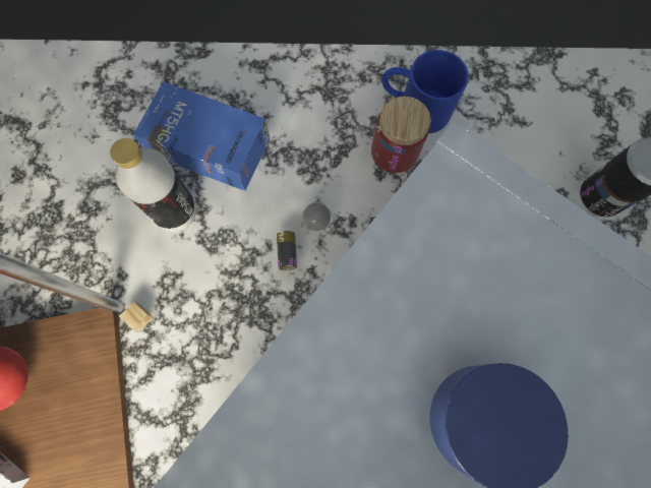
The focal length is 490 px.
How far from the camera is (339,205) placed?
707mm

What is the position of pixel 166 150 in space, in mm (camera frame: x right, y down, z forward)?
(-221, -129, 678)

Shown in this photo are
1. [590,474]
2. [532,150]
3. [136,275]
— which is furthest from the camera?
[532,150]

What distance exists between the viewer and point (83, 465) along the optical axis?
594 mm

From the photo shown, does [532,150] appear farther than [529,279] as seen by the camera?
Yes

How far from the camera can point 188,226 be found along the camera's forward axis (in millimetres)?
696

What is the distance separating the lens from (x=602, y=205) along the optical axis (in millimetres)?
677

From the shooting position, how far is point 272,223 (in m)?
0.699

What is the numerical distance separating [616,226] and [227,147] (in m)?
0.563

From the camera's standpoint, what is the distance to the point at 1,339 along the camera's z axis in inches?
24.96

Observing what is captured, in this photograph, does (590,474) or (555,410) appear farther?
(590,474)

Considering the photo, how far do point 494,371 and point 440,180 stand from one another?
0.099 meters

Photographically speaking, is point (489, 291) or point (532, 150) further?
point (532, 150)

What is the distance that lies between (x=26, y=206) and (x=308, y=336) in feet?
2.110

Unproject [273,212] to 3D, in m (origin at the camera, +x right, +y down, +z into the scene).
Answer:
(-0.075, -0.045, 0.703)

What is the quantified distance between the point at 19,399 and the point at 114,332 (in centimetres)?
13.6

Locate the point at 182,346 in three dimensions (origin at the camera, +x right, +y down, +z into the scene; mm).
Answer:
(-190, 136, 651)

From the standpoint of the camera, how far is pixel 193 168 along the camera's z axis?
0.703 m

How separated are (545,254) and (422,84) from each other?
22.40 inches

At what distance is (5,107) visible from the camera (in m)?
0.745

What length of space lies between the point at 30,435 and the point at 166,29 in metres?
1.340

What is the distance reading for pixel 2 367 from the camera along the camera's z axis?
1.855ft

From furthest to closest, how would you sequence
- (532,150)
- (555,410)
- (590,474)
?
(532,150)
(590,474)
(555,410)
